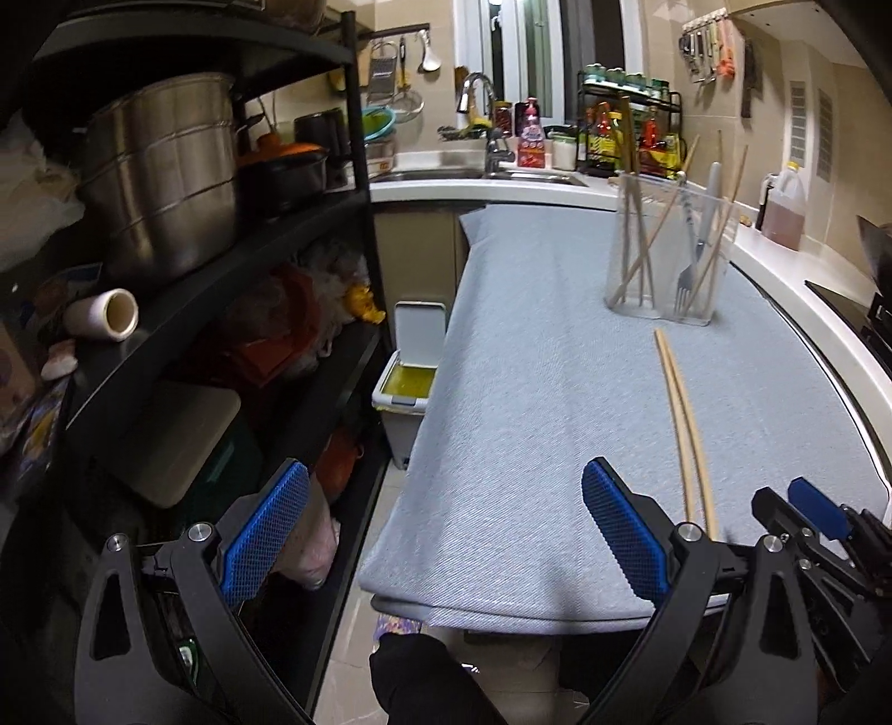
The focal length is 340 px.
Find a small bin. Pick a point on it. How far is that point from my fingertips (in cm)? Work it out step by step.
Where the fingertips would meet: at (446, 452), depth ~ 13.1 cm
Small bin: at (401, 394), depth ~ 93.0 cm
Forward = object depth - fingertip depth = 93.0 - 13.1 = 79.9 cm
Right of the fingertips ~ -12.5 cm
Down from the fingertips ~ 4.9 cm
Straight-line distance = sqrt(forward**2 + right**2 + down**2) = sqrt(79.9**2 + (-12.5)**2 + 4.9**2) = 81.0 cm
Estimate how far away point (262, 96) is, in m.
0.625
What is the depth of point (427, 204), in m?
0.780
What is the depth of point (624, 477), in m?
0.186
